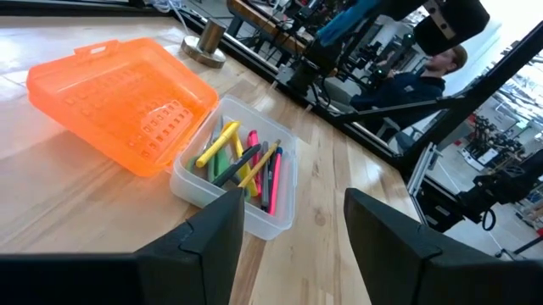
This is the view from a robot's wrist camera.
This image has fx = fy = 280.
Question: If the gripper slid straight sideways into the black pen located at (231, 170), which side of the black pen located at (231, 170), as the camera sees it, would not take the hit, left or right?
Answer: left

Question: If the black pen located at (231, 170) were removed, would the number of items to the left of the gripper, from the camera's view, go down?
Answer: yes

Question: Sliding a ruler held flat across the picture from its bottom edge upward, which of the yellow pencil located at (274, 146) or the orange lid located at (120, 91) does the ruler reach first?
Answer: the yellow pencil

